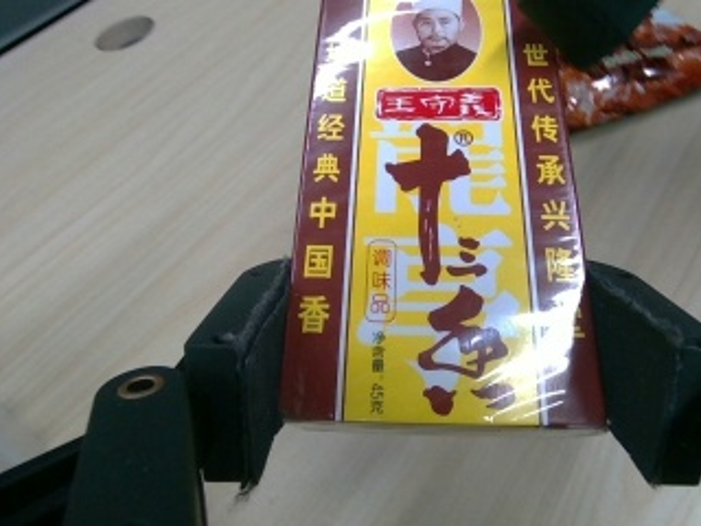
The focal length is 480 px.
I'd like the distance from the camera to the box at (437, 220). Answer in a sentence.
From where the picture was taken, the box at (437, 220) is about 8.3 centimeters away.
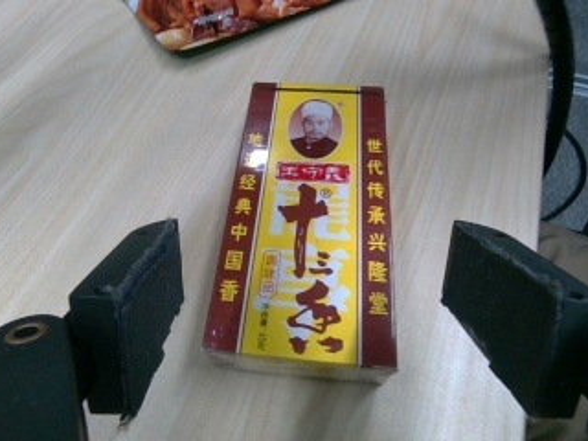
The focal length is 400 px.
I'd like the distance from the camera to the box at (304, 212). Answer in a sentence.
From where the picture was taken, the box at (304, 212) is about 14.2 centimeters away.
